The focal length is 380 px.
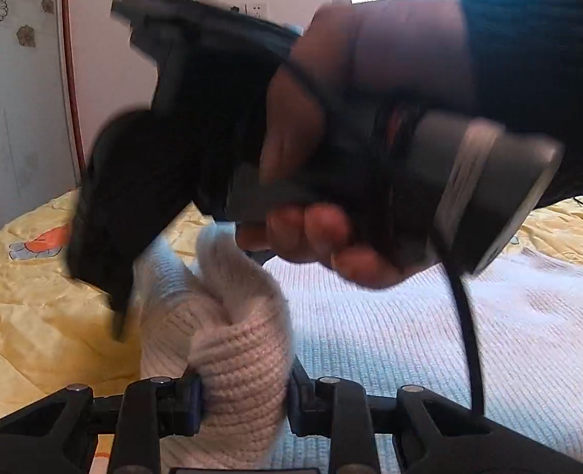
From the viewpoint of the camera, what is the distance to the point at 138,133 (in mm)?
131

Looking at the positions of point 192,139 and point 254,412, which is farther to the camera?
point 192,139

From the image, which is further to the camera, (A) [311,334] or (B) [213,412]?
(A) [311,334]

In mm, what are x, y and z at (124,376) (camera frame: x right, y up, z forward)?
(-108, -91, 221)

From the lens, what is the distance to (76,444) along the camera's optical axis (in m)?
0.065

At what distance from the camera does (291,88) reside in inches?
4.02

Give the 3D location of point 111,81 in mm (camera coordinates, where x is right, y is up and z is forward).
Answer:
(-713, 659, 1365)

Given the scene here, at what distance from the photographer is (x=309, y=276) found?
342 mm

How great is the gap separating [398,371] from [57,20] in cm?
167.8

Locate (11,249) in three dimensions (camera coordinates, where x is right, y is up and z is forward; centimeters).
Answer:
(-37.4, -0.9, 41.7)

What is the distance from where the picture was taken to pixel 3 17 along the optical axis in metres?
0.805

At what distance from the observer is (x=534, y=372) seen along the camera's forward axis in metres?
0.210

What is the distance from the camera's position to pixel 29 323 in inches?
10.47

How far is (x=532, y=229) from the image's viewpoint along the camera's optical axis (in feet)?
1.533

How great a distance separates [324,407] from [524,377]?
0.618ft

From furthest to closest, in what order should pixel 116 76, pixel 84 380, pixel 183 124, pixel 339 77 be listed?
pixel 116 76 → pixel 84 380 → pixel 183 124 → pixel 339 77

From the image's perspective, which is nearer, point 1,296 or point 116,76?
point 1,296

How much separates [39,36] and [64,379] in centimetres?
141.2

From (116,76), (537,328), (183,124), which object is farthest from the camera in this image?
(116,76)

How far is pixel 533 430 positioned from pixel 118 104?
1636mm

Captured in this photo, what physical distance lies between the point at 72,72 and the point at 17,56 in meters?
0.396

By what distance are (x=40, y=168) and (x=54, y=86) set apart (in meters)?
0.358

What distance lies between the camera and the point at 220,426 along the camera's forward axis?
0.111 m
